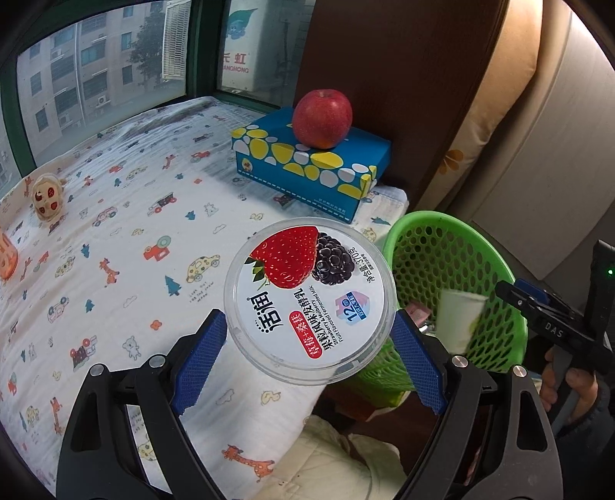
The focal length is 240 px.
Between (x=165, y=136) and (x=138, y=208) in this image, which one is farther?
(x=165, y=136)

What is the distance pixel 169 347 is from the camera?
0.663ft

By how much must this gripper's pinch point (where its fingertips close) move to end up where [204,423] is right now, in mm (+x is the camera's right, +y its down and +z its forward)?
(-98, 128, 30)

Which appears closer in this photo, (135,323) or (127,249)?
(135,323)

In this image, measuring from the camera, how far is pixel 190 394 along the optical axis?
6.7 centimetres

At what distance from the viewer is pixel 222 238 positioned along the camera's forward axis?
0.988 ft

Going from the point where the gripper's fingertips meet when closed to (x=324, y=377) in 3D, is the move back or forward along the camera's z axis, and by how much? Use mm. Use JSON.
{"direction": "back", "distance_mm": 33}

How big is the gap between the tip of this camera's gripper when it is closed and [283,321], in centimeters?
2.7

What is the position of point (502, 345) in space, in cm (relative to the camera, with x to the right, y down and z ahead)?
(29.0, 14.5, 24.5)

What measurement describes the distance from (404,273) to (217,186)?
36.4 centimetres

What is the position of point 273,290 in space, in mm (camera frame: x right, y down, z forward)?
(-18, 20, 114)

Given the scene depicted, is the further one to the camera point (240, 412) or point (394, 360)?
point (394, 360)

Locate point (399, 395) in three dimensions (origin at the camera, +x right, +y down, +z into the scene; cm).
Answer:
(17.4, 28.3, 36.9)

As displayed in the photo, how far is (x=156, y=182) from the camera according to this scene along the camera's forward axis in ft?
1.149

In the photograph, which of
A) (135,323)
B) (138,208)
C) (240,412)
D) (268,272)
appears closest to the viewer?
(268,272)

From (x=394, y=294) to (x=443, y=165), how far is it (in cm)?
66.7

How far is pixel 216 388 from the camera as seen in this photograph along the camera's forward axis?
186 millimetres

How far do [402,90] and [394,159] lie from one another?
0.130 metres

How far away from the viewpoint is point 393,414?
0.637 meters

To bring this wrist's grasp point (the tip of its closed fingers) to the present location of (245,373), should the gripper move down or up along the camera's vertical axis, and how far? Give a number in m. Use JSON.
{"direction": "down", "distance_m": 0.086}

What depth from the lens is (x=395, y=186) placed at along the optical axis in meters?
0.428

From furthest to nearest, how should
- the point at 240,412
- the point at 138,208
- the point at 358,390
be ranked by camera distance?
the point at 358,390 > the point at 138,208 > the point at 240,412

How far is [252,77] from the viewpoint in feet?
2.545

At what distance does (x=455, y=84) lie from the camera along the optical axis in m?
0.249

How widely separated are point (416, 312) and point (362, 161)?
0.998ft

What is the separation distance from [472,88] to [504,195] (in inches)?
15.10

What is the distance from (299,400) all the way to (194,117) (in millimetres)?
689
